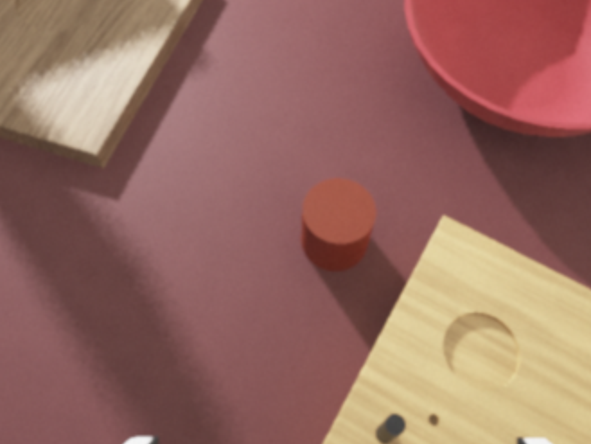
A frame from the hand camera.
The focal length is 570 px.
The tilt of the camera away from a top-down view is 27 degrees.
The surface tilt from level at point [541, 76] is 0 degrees.
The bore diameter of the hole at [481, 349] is 30 millimetres.
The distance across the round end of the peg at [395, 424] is 7 millimetres.
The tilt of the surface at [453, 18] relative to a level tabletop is 39 degrees.
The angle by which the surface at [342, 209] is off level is 0 degrees.
